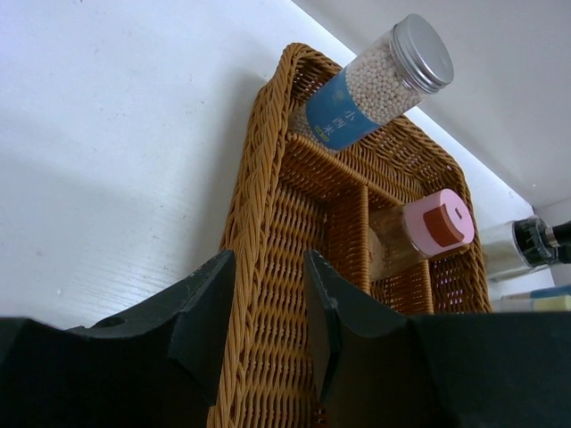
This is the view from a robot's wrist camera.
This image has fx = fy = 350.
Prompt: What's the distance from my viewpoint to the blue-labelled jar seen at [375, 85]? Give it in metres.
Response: 0.260 metres

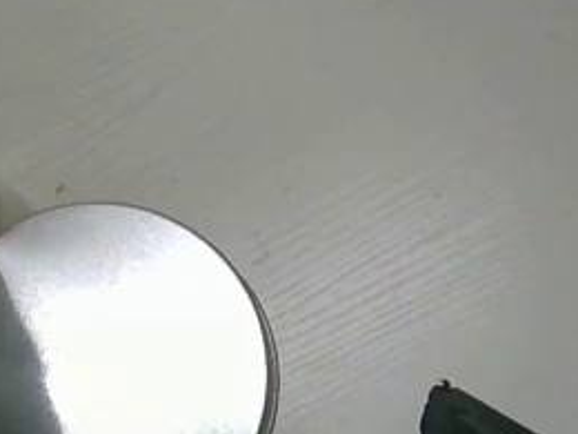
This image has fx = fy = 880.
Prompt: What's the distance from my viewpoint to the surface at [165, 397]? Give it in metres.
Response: 0.121 metres

